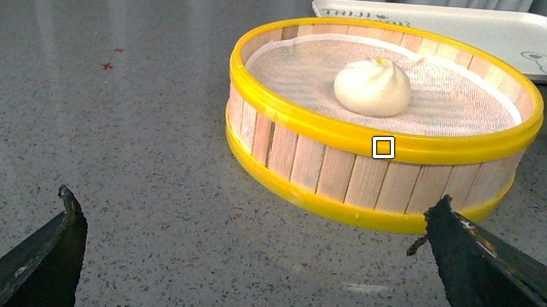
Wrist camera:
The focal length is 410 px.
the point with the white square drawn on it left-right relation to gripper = right
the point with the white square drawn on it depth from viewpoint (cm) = 21.8
